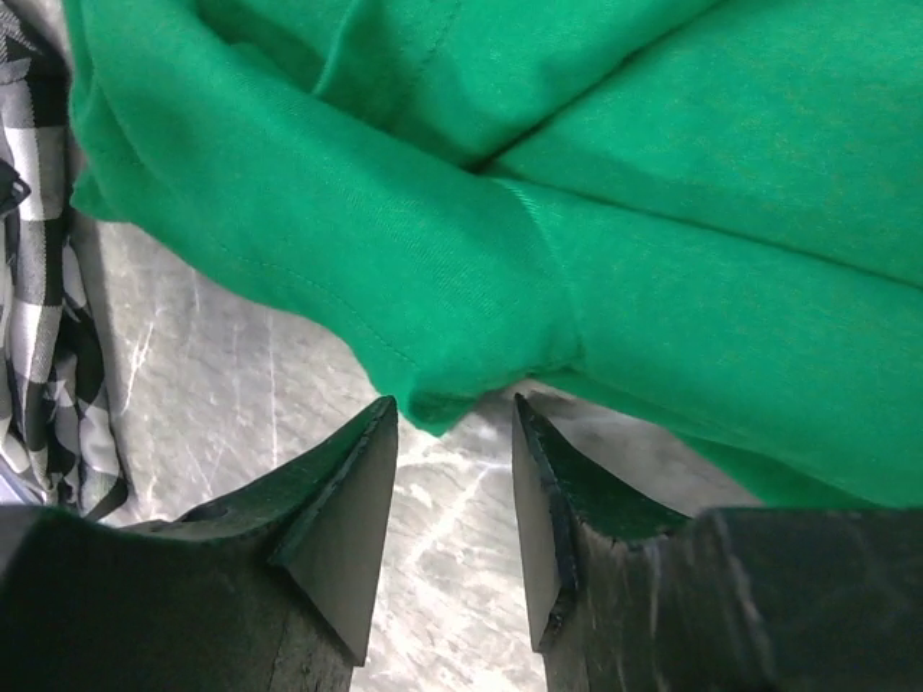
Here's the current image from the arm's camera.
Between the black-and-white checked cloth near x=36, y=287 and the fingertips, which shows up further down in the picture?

the fingertips

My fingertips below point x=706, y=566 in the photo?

no

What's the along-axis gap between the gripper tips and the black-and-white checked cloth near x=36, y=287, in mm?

97 mm

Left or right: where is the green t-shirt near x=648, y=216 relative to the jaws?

right

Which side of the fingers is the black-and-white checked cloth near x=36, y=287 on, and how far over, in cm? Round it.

left 19 cm

